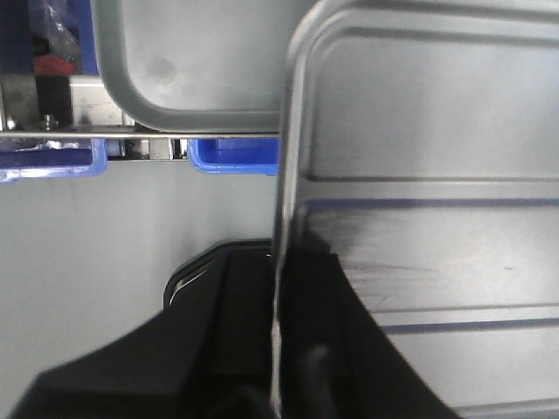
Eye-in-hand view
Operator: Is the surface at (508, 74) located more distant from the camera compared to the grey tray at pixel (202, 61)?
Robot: Nope
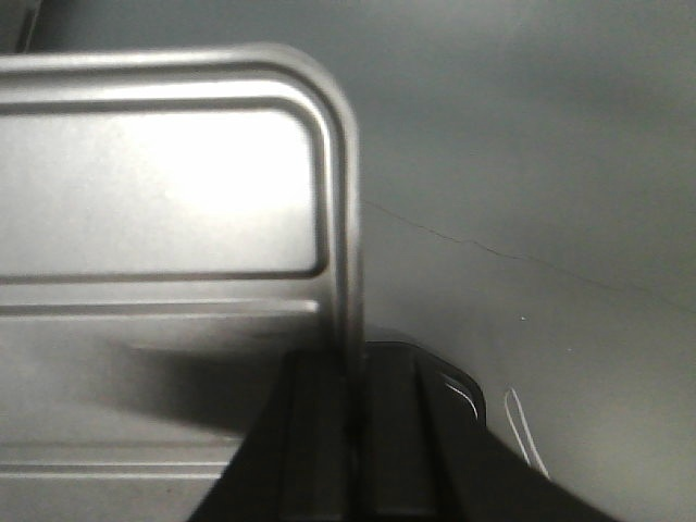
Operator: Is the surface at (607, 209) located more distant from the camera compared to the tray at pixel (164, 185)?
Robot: Yep
